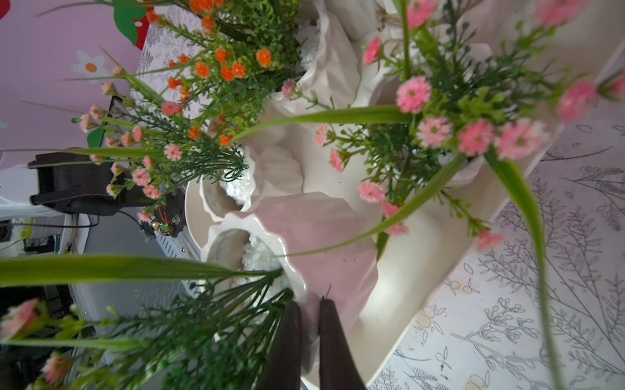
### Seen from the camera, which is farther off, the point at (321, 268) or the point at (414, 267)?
The point at (414, 267).

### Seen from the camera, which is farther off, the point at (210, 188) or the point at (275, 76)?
The point at (210, 188).

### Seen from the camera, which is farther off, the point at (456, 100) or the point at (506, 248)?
The point at (506, 248).

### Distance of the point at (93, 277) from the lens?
6.8 cm.

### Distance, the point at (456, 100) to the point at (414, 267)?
17.0 cm.

